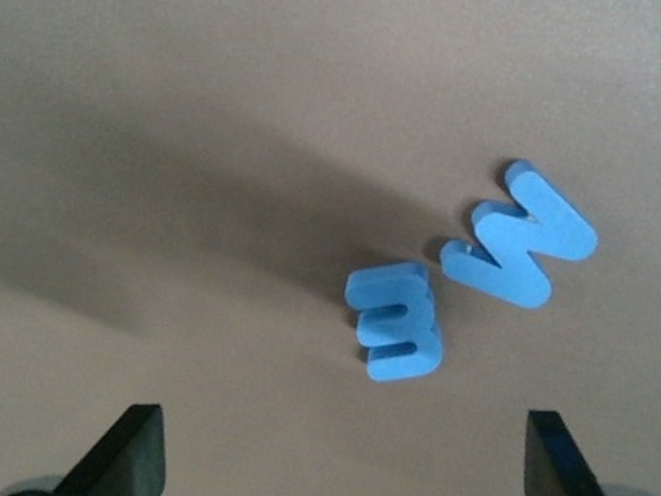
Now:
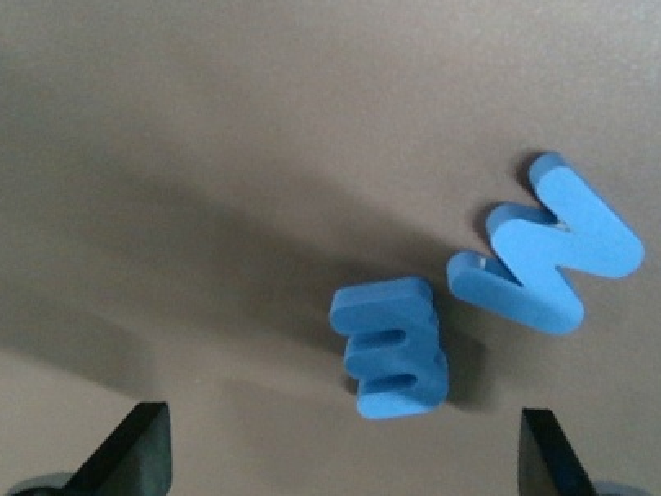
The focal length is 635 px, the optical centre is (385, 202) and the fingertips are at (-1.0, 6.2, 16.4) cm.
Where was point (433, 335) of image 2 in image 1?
[429, 309]
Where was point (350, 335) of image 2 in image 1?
[361, 309]
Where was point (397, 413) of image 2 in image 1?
[400, 376]
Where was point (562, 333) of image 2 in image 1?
[534, 307]
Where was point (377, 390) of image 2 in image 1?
[384, 356]
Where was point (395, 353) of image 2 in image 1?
[398, 324]
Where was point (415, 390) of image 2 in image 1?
[415, 356]
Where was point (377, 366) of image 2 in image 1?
[384, 336]
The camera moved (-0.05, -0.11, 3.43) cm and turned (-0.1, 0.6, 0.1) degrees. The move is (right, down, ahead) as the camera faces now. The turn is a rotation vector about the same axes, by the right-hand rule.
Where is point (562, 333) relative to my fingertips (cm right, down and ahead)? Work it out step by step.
Match in image 1: (534, 307)
Lens distortion: small
With the camera's turn undone = (534, 307) rotated by (0.1, -0.6, -0.1) degrees = (527, 305)
Parallax in x = 527 − 562 = -35 px
Pixels from centre = 527 − 385 = 142 px
Depth = (focal length × move right − pixels from centre × move ahead) / parallax = (635 × (-0.05) − 142 × 3.43) / (-35) = (-31.75 − 487.06) / (-35) = -518.81 / (-35) = 14.8 cm
Right of the camera = (x − centre x) × depth / focal length = (562 − 385) × 14.8 / 635 = 4.1 cm
Down from the camera = (y − centre y) × depth / focal length = (333 − 202) × 14.8 / 635 = 3.1 cm
Offset = (right, down, depth) − fingertips = (4.1, 3.1, 14.8) − (-1.0, 6.2, 16.4) = (5.1, -3.1, -1.6) cm
Is that point where the fingertips would close? no
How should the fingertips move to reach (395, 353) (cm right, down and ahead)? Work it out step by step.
Match in image 1: (398, 324)
Lens distortion: small
With the camera's turn undone = (398, 324) rotated by (0.1, -0.6, -0.1) degrees = (392, 323)
Parallax in y = 323 − 353 = -30 px
Pixels from centre = 323 − 202 = 121 px
Depth = (focal length × move down − pixels from centre × move ahead) / parallax = (635 × (-0.11) − 121 × 3.43) / (-30) = (-69.85 − 415.03) / (-30) = -484.88 / (-30) = 16.2 cm
Right of the camera = (x − centre x) × depth / focal length = (395 − 385) × 16.2 / 635 = 0.3 cm
Down from the camera = (y − centre y) × depth / focal length = (353 − 202) × 16.2 / 635 = 3.9 cm
Offset = (right, down, depth) − fingertips = (0.3, 3.9, 16.2) − (-1.0, 6.2, 16.4) = (1.3, -2.3, -0.2) cm
Is that point where the fingertips would close? no
